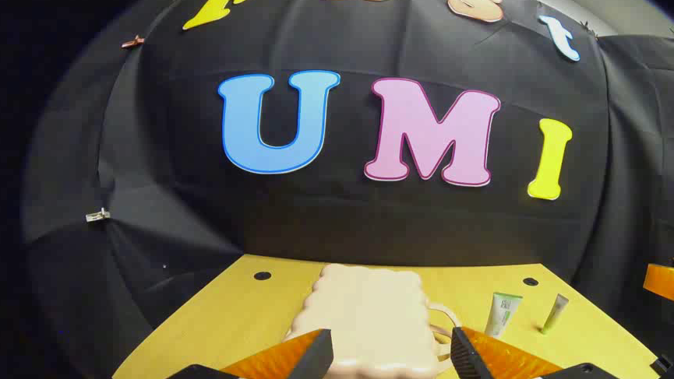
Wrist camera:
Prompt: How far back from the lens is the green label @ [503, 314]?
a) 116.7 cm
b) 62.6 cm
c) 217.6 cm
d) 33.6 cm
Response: d

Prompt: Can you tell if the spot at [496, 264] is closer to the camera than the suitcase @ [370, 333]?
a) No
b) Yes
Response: a

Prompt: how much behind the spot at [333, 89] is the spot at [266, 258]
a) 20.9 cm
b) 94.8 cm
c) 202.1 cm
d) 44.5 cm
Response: a

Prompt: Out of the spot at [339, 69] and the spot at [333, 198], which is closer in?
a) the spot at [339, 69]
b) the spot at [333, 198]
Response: a

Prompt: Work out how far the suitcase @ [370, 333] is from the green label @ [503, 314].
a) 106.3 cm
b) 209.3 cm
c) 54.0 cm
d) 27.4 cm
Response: d

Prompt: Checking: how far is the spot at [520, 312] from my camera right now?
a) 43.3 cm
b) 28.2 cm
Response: a

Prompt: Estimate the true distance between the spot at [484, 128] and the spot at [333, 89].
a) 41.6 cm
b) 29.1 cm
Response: a

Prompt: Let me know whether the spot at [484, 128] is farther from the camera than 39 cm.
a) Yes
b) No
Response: a

